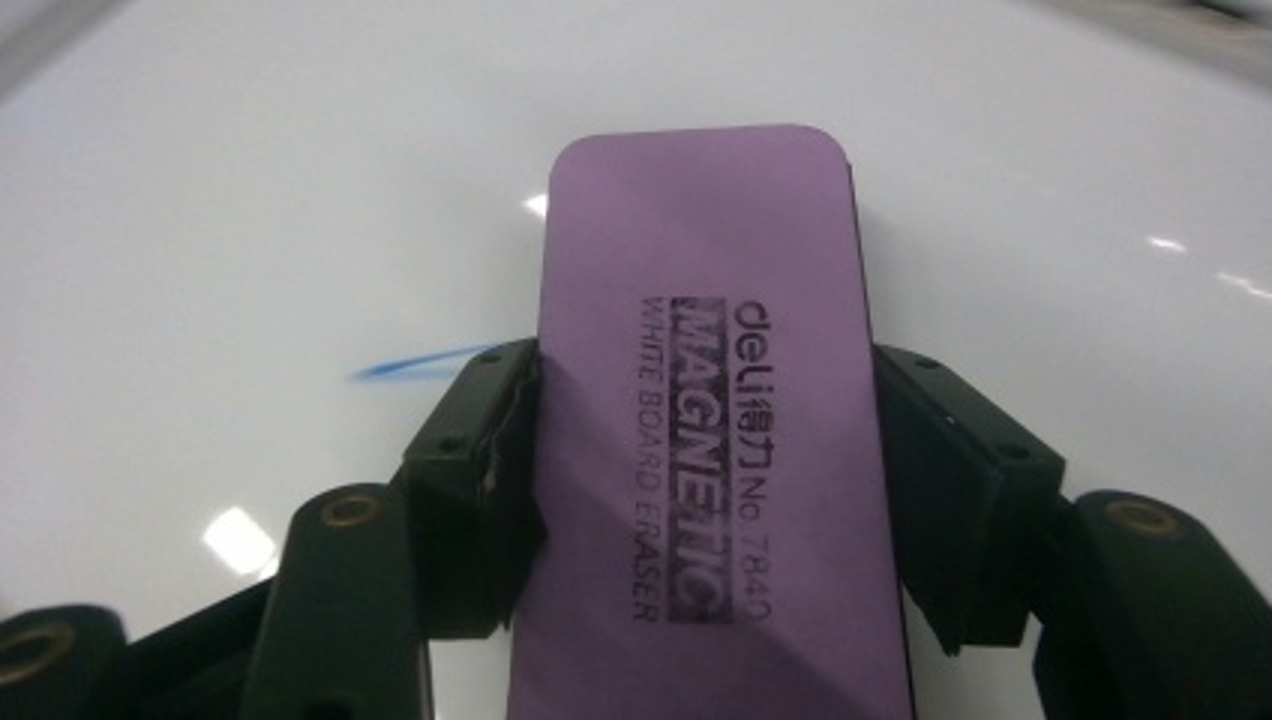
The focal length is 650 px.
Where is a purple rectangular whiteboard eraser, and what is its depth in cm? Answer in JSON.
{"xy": [709, 607], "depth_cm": 7.6}
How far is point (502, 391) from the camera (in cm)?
7.9
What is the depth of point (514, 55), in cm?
15.9
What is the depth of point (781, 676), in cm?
7.3
